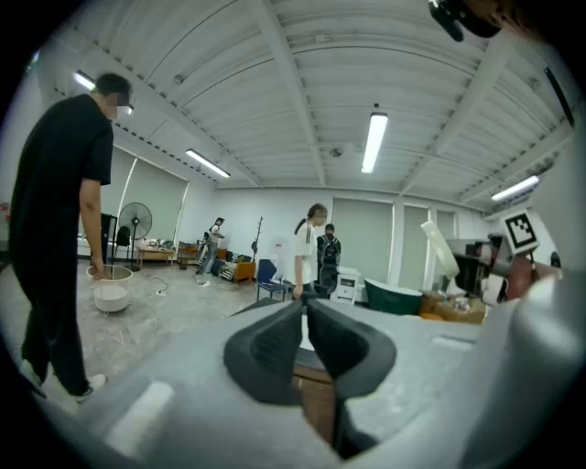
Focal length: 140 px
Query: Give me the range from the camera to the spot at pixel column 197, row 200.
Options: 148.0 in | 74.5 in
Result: 148.0 in
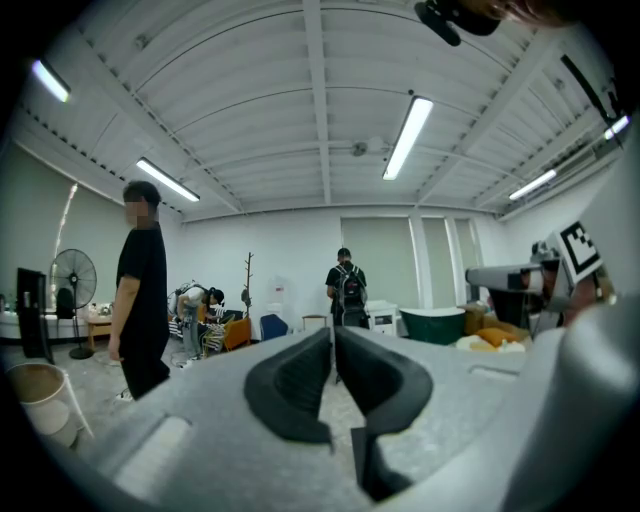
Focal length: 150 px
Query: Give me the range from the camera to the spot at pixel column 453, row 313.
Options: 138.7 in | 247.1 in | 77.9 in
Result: 77.9 in
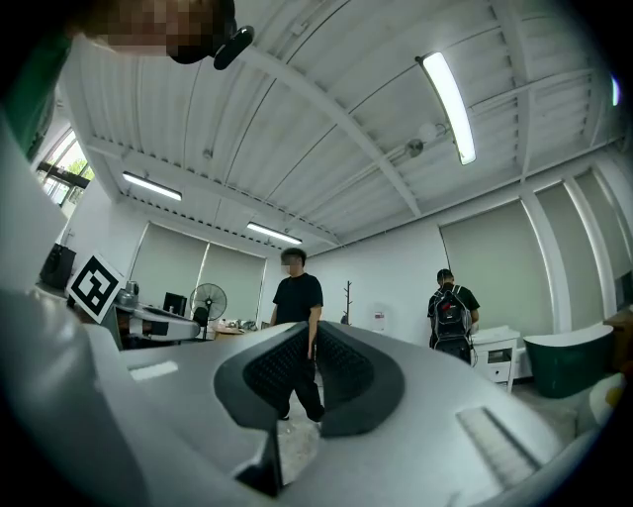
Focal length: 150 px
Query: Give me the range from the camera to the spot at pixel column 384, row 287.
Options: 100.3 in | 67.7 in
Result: 100.3 in
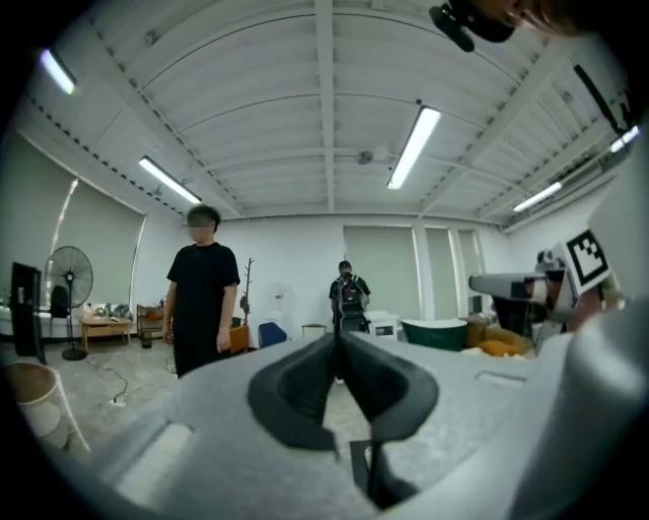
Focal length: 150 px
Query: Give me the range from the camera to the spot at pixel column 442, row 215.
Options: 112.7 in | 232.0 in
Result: 112.7 in
